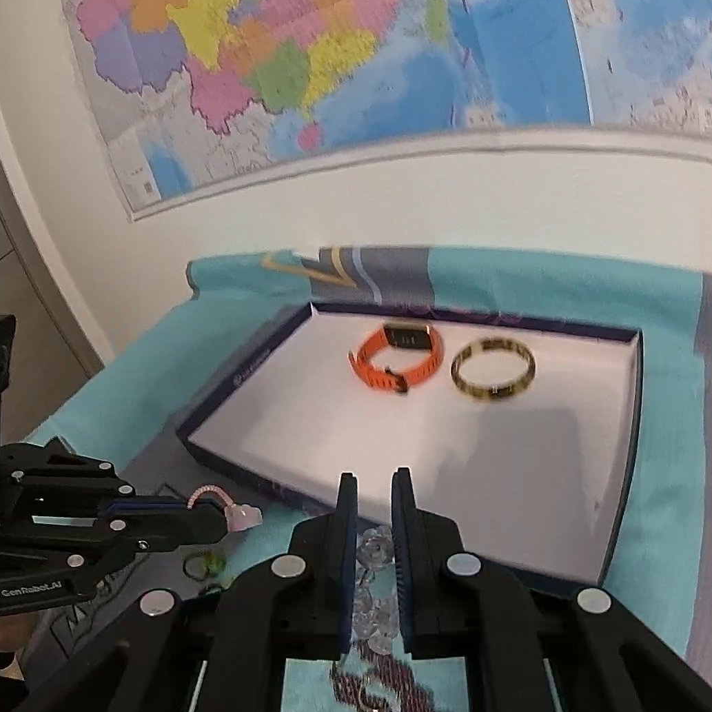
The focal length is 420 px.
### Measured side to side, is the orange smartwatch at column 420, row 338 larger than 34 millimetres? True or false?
True

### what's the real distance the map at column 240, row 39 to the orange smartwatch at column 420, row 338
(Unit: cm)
approx 38.5 centimetres

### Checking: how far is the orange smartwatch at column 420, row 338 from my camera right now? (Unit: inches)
Maybe 13.1 inches.

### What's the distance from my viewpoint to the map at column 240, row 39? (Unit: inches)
The camera is 13.1 inches from the map at column 240, row 39.

